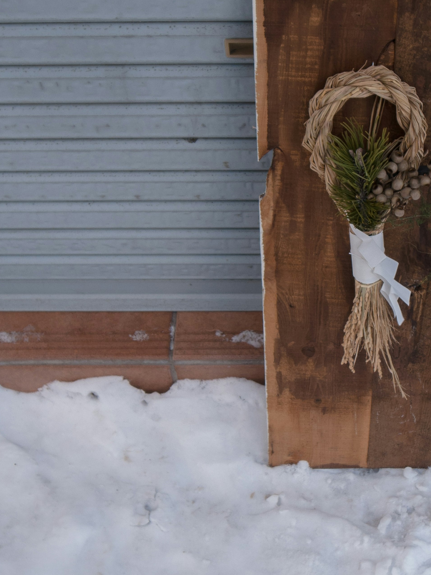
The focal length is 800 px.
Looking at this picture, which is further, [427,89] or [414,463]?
[414,463]

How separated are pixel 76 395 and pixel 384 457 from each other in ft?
4.18

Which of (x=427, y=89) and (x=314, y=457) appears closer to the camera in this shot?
(x=427, y=89)

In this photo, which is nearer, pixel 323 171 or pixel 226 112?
pixel 323 171

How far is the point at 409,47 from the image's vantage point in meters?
2.18

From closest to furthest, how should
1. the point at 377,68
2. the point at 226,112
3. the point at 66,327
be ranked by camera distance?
1. the point at 377,68
2. the point at 226,112
3. the point at 66,327

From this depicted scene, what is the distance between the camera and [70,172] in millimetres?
3001

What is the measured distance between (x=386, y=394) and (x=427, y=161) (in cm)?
91

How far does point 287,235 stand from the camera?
8.30 feet

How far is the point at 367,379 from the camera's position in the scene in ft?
9.23

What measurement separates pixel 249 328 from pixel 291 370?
486mm

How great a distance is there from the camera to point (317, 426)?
9.69 feet

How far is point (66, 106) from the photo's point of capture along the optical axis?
9.27ft

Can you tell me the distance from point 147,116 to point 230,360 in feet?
3.35

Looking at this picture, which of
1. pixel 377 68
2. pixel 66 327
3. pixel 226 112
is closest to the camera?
pixel 377 68

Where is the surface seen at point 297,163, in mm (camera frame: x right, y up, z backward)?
(250, 375, -2401)

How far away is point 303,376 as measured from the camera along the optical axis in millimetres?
2839

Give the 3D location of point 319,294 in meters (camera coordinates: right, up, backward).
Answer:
(0.35, -0.02, -2.63)

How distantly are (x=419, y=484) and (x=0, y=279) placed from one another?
1.89m

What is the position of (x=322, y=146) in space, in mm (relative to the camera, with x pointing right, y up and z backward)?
(297, 391, -2196)

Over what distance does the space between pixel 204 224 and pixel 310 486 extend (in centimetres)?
108

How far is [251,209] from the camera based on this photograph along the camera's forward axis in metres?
3.01

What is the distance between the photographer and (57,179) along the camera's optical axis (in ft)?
9.93
